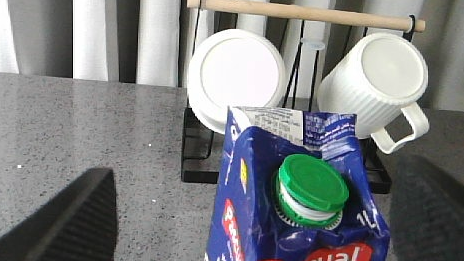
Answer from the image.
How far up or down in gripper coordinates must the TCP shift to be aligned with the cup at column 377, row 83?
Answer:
Down 0.094 m.
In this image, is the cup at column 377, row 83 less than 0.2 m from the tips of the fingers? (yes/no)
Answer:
No.
